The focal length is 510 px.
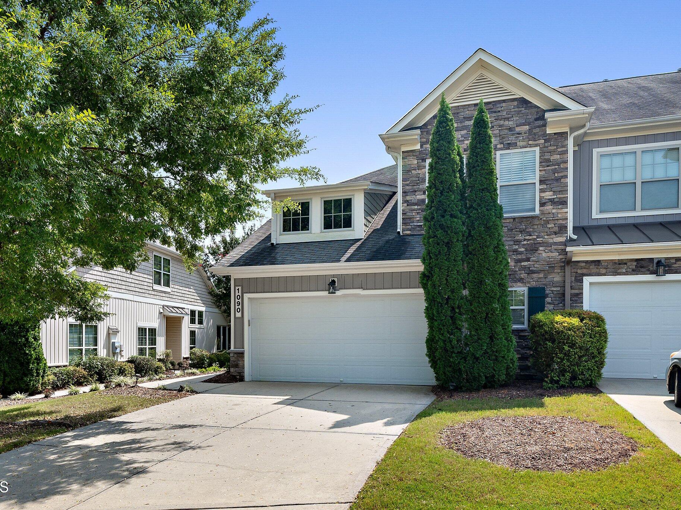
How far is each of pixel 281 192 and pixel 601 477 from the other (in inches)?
427

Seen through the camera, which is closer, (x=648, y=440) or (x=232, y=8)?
(x=648, y=440)

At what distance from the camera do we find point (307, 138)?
1049 cm

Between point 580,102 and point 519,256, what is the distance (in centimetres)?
445

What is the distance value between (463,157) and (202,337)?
1655cm

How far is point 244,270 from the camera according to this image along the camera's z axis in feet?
43.1

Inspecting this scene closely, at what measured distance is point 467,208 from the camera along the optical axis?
10.3 meters

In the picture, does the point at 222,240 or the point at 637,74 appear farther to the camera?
the point at 222,240

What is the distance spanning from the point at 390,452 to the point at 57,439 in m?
4.86

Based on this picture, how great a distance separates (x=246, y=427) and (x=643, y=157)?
1071cm

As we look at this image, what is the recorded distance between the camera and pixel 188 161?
26.1ft

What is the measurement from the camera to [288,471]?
561 centimetres

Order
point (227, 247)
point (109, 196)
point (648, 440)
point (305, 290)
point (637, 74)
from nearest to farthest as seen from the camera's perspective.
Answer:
point (648, 440), point (109, 196), point (305, 290), point (637, 74), point (227, 247)

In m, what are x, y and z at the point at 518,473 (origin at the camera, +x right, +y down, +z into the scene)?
(1.77, 2.17, 5.02)

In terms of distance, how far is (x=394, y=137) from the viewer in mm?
12839

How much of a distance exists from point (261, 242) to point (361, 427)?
8005mm

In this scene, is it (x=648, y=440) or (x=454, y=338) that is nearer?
(x=648, y=440)

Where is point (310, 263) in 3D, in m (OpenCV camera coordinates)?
(-0.75, 0.22, 12.55)

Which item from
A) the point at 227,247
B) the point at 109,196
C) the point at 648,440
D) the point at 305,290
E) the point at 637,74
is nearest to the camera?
the point at 648,440

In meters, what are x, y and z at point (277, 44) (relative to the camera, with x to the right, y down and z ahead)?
(-1.26, -4.23, 10.25)

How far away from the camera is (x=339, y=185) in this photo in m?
13.5

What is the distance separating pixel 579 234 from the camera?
11.6 meters

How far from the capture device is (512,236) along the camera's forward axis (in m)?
11.7
